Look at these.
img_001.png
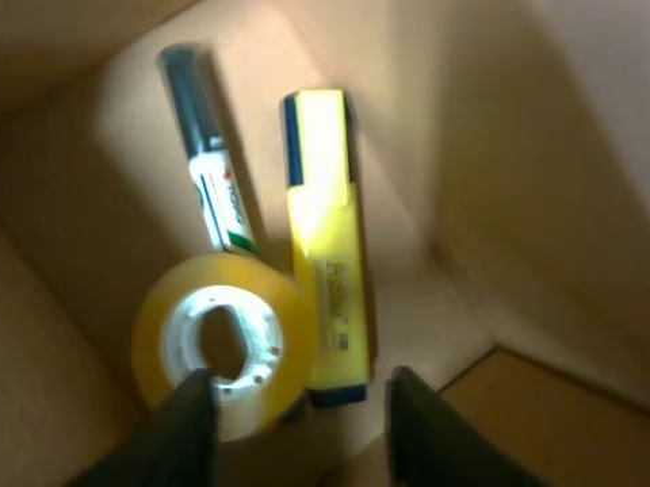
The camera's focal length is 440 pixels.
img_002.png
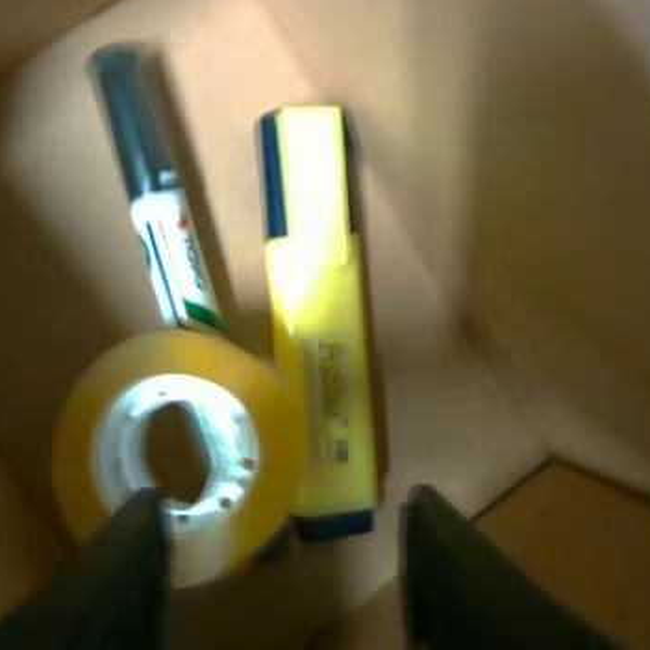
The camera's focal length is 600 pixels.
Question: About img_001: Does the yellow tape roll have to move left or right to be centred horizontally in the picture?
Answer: right

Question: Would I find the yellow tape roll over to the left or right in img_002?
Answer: left

